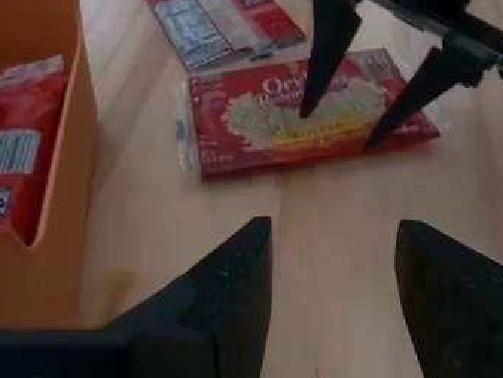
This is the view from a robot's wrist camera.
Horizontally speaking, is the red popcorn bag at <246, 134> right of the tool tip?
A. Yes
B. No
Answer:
B
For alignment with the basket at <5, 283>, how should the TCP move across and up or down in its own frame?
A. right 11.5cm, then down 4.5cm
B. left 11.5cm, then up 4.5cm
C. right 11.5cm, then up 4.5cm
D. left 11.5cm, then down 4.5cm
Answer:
D
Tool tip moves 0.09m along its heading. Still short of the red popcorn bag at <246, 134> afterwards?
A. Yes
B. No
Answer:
A
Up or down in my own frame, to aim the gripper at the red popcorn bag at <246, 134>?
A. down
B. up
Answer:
A
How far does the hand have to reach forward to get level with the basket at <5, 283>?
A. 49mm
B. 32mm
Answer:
A
